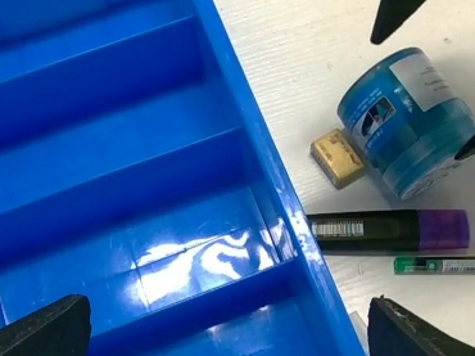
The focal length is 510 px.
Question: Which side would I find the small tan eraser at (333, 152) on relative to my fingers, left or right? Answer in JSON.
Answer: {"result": "right"}

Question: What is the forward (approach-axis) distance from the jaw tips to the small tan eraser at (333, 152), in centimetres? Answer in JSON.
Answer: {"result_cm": 18}

